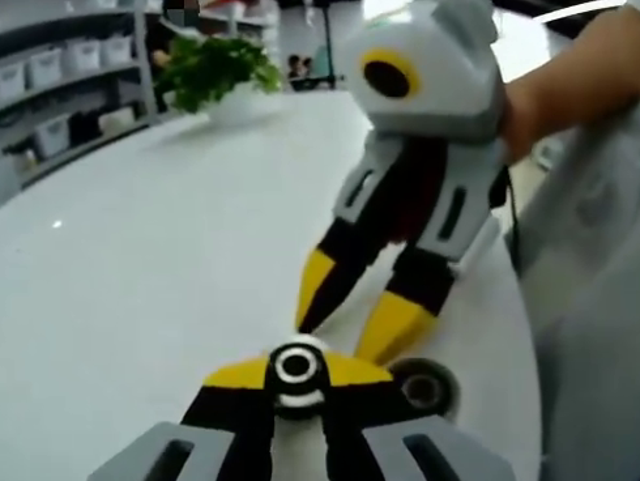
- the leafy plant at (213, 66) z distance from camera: 22.4 inches
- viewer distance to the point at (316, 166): 15.8 inches
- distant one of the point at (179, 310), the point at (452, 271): The point at (179, 310)
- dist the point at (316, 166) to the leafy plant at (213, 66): 18.1 inches
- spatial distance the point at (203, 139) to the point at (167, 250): 19.8 inches
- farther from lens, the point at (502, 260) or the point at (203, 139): The point at (203, 139)
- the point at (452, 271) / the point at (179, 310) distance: 6.8 inches
